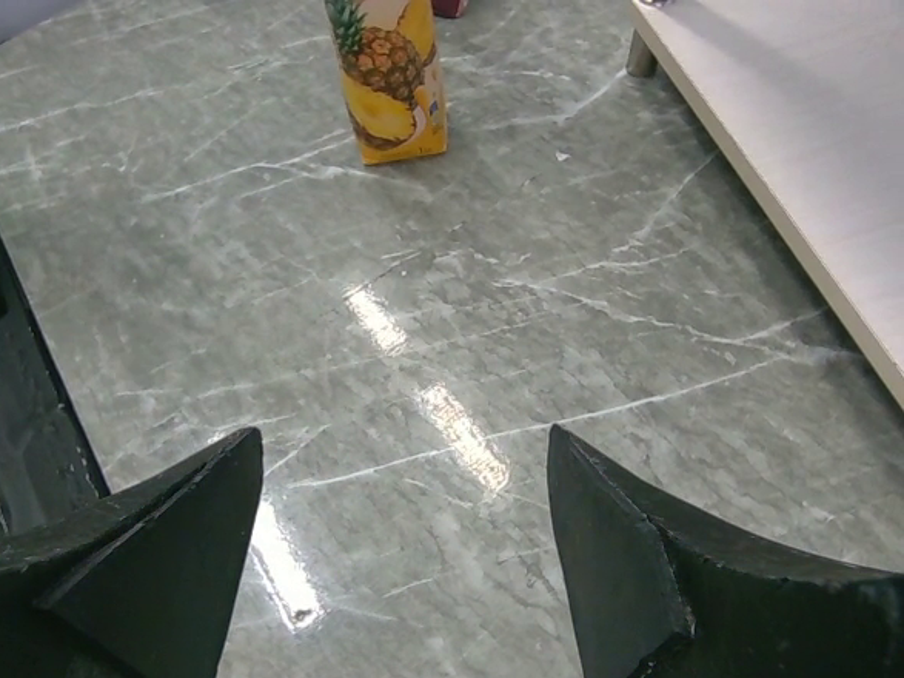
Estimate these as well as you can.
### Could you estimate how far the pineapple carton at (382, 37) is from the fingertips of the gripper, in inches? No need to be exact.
13 inches

